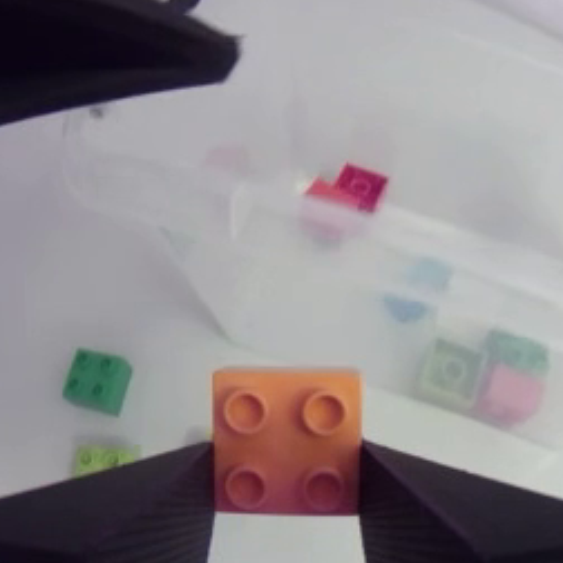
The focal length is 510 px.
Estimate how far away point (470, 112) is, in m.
0.262
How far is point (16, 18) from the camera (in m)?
0.072
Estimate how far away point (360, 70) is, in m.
0.264
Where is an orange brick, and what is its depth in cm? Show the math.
Position in the image: (287, 447)
Endpoints: (213, 442), (360, 442)
Span in the image = 360 - 213 = 147 px
Physical span ~ 3.0 cm
Distance from the camera = focal length * physical span / span in the image = 510 * 3.0 / 147 = 10.4 cm
